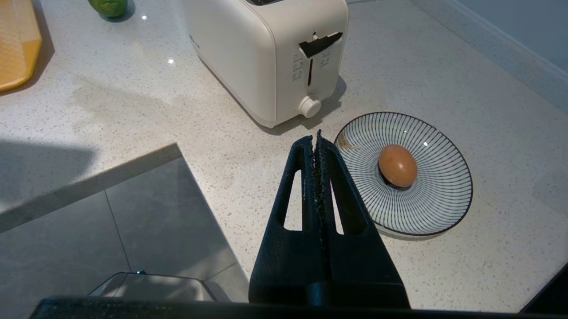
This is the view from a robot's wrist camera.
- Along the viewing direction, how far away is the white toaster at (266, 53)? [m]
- 0.294 metres
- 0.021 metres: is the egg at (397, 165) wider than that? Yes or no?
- yes
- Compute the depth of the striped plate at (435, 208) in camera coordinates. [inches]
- 14.3 inches
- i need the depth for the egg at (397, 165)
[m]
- 0.359 metres
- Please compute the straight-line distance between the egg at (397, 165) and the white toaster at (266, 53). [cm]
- 20.9 centimetres
